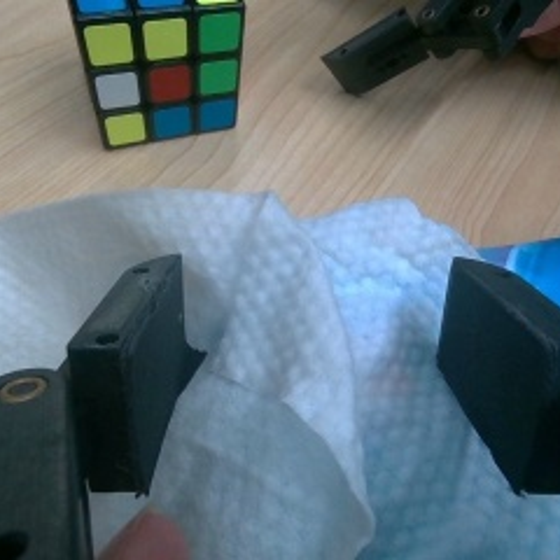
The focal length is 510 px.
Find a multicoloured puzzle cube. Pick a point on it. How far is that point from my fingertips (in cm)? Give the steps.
Where the fingertips would meet: at (311, 314), depth ≈ 11.4 cm
Multicoloured puzzle cube: at (159, 45), depth ≈ 17.0 cm
Ahead = object depth - fingertip depth = 17.0 - 11.4 = 5.6 cm
Right of the fingertips ≈ -4.6 cm
Down from the fingertips ≈ -8.7 cm
Total distance = √(ahead² + right² + down²) = √(5.6² + (-4.6)² + (-8.7)²) = 11.3 cm
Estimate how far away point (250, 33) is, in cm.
24.8
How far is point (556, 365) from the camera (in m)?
0.07
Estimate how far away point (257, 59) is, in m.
0.24
